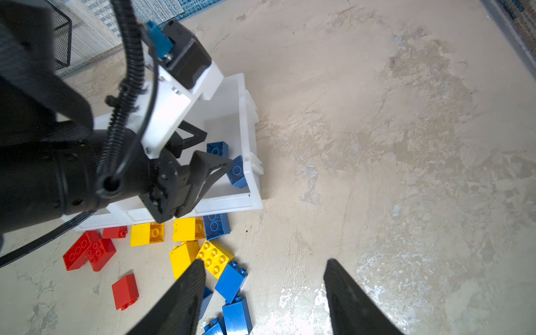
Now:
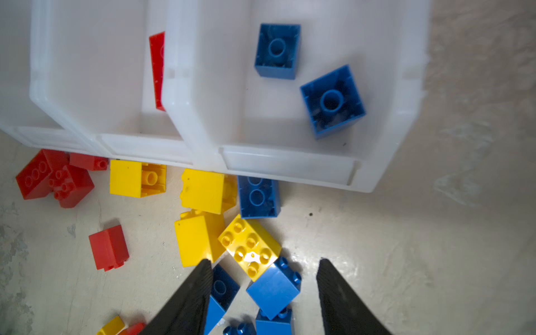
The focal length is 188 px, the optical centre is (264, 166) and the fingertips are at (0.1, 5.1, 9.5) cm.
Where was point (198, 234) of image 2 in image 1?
[184, 257]
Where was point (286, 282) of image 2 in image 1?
[236, 275]
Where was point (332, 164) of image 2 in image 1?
[242, 198]
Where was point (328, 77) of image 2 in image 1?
[234, 162]
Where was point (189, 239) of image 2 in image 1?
[178, 261]
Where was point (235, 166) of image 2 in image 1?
[200, 211]
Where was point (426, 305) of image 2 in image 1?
[312, 267]
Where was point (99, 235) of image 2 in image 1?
[120, 282]
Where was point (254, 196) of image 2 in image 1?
[212, 226]
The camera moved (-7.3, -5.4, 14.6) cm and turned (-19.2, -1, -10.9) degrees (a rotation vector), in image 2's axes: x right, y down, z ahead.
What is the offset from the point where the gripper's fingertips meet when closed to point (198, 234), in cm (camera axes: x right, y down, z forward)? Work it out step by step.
Match in image 1: (184, 257)
Lens distortion: small, but non-square pixels can throw off triangulation
Estimated depth: about 16.5 cm
Right of the camera: about -5.8 cm
Down from the camera: about 5.6 cm
Offset = (right, down, depth) - fingertips = (-5.8, 5.6, 16.5) - (0.1, 5.1, 9.5) = (-5.9, 0.5, 7.0) cm
Between the fingers? no
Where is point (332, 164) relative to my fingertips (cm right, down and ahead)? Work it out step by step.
Match in image 1: (242, 198)
Lens distortion: small
Corrected for the turn = (242, 198) rotated by (19.2, 1, 10.9) degrees = (246, 130)
Disparity in x = 246 - 332 = -86 px
Pixels from centre = 246 - 264 = -18 px
Depth = (focal length * move right - pixels from centre * move ahead) / disparity = (188 * (-7.3) - (-18) * 14.6) / (-86) = (-1372.4 - (-262.8)) / (-86) = -1109.6 / (-86) = 12.9 cm
Right of the camera = (x - centre x) * depth / focal length = (332 - 264) * 12.9 / 188 = 4.7 cm
Down from the camera = (y - centre y) * depth / focal length = (164 - 166) * 12.9 / 188 = -0.1 cm
Offset = (right, down, depth) - fingertips = (4.7, -0.1, 12.9) - (0.1, 5.1, 9.5) = (4.6, -5.2, 3.4) cm
Between the fingers? no
